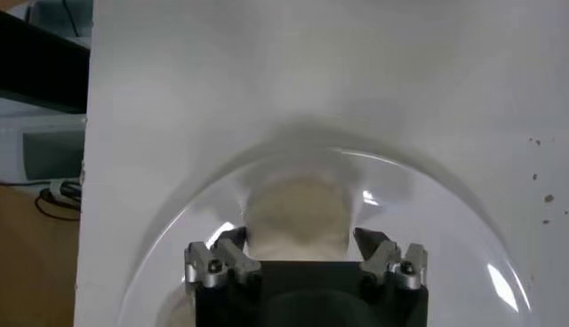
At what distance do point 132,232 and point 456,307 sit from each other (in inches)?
10.92

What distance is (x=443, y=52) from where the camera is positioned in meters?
0.273

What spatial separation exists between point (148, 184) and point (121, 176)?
0.083 ft

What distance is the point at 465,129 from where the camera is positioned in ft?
0.866

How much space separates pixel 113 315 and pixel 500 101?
15.15 inches

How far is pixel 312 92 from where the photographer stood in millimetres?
267

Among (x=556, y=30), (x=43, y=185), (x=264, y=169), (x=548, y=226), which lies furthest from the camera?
(x=43, y=185)

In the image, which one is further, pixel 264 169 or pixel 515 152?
pixel 515 152

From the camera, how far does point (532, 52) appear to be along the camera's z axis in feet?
0.898

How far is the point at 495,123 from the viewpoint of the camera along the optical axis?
265 mm

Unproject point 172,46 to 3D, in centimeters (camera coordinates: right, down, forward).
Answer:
(-10.7, -11.1, 27.2)

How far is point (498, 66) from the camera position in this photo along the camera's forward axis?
0.272m

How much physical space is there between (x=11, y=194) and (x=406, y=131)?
50.40 inches

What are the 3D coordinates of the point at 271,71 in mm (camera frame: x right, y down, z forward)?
(-15, -87, 269)

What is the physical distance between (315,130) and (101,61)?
0.676 ft

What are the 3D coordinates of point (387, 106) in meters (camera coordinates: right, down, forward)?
(0.090, -0.055, 0.266)

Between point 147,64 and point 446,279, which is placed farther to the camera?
point 147,64

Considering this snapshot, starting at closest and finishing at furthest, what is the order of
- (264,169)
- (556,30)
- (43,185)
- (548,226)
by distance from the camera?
1. (264,169)
2. (548,226)
3. (556,30)
4. (43,185)

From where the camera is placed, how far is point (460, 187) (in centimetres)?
25.8

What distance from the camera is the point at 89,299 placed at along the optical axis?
241mm

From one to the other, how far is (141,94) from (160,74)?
0.082 ft

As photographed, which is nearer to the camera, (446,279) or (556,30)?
(446,279)

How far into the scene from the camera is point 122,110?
26.3 centimetres
